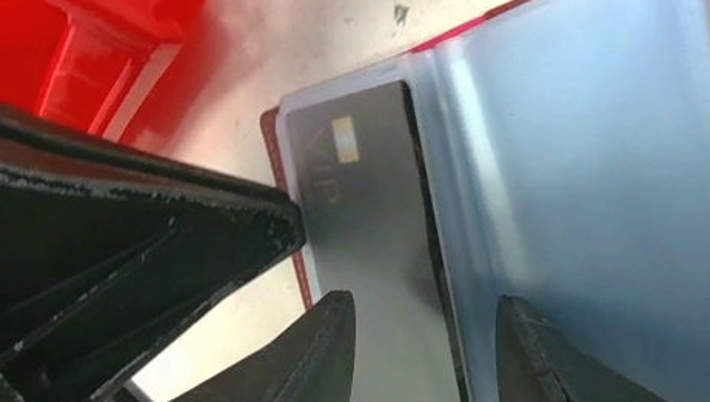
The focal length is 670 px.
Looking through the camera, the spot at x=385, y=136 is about 15.7 centimeters away.
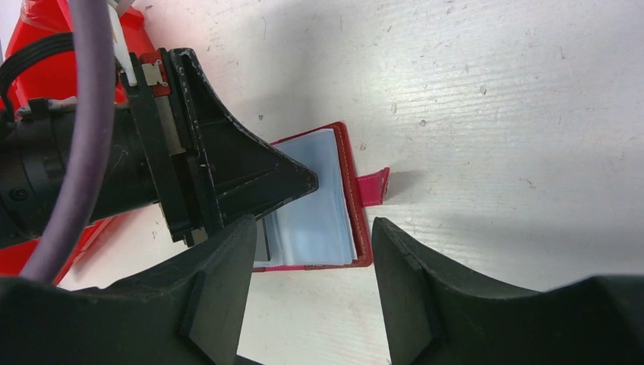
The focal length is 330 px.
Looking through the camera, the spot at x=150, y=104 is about 14.6 centimeters away.
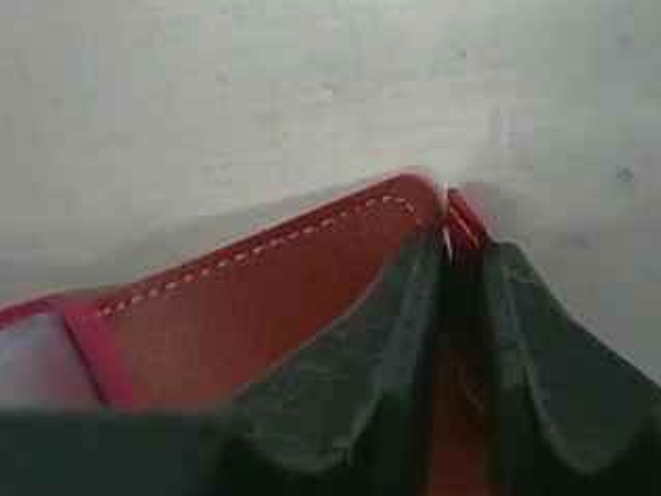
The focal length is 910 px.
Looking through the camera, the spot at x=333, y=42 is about 15.0 centimeters away.
